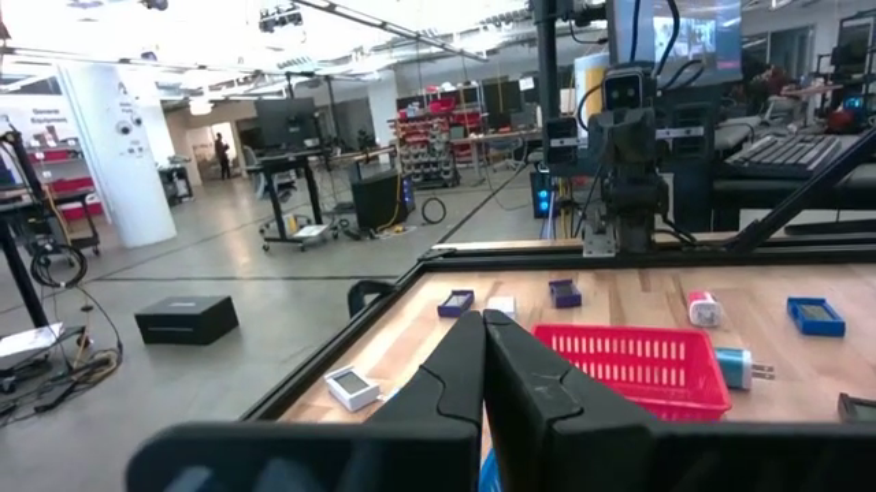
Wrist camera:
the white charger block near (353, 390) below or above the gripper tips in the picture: below
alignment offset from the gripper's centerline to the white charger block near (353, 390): left 10 cm, down 23 cm
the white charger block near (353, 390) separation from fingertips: 38 cm
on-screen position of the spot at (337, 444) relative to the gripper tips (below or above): below
